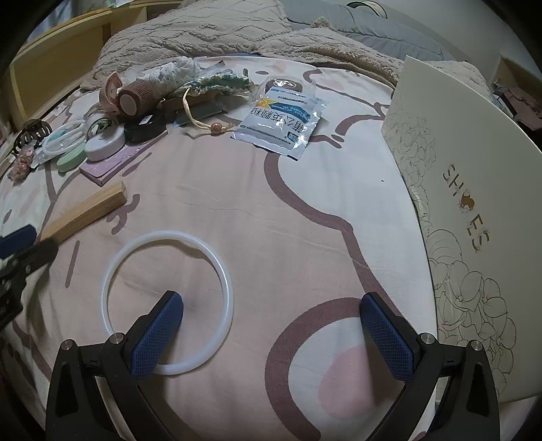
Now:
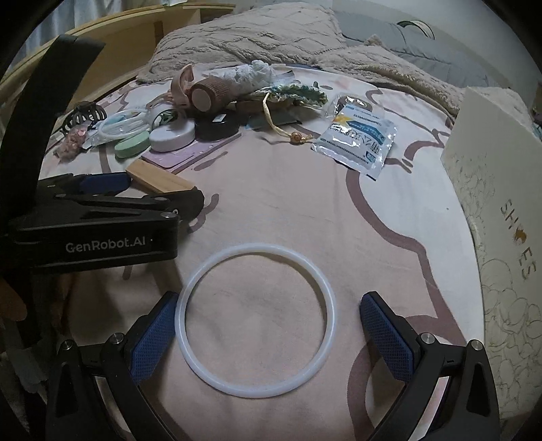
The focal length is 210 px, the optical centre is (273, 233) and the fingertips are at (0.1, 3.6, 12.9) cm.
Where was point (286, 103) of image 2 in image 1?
[209, 95]
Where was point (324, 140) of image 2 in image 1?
[244, 126]
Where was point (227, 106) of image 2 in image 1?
[157, 105]
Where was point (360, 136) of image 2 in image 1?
[282, 117]
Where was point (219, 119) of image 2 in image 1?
[145, 121]
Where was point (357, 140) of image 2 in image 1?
[279, 122]
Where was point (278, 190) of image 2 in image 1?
[192, 184]
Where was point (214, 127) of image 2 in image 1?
[142, 129]
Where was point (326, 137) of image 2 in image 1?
[246, 123]
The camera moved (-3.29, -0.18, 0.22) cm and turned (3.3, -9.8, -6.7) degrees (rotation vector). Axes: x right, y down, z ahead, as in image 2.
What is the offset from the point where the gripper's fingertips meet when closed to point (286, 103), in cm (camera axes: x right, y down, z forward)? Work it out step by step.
Match in image 1: (209, 95)
Lens distortion: too large to triangulate
Depth ≈ 19.4 cm
Right of the camera ≈ 1.4 cm
Down from the camera ≈ -14.0 cm
From the fingertips = (right, down, depth) - fingertips = (1.4, -14.0, 19.4) - (0.1, 3.6, 12.9) = (1.3, -17.6, 6.5) cm
Between the fingers? no
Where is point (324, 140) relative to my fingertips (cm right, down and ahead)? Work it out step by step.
Match in image 1: (244, 126)
Lens distortion: too large to triangulate
Depth ≈ 17.9 cm
Right of the camera ≈ 4.8 cm
Down from the camera ≈ -8.8 cm
From the fingertips = (right, down, depth) - fingertips = (4.8, -8.8, 17.9) - (0.1, 3.6, 12.9) = (4.7, -12.4, 5.0) cm
Between the fingers? no
